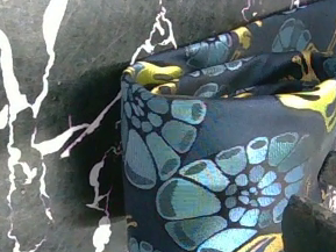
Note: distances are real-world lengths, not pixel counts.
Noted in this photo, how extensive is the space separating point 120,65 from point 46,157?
0.139 ft

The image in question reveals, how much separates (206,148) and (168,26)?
0.06 m

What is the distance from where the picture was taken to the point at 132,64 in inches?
7.24

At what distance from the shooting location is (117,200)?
19.6 centimetres

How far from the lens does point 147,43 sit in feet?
0.61

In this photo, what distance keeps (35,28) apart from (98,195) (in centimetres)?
6.8

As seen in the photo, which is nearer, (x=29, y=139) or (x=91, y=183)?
(x=29, y=139)

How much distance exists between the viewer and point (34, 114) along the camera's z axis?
0.16m

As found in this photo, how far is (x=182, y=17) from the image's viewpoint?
19.7cm

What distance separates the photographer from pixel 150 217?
161 mm

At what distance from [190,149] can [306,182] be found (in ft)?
0.16

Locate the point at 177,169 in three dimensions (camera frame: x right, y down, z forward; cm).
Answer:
(0.3, 1.3, 15.2)

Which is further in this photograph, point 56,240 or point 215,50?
point 215,50

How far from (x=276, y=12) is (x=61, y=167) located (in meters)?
0.13

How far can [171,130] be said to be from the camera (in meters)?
0.15

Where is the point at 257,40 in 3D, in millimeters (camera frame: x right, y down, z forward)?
(39, -37, 225)

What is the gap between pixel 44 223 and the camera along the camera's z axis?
0.17 meters

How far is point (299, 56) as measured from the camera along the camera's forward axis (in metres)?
0.25

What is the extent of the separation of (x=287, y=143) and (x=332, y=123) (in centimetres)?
2.7

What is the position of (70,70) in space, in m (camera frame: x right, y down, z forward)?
(-0.033, -0.018, 0.166)
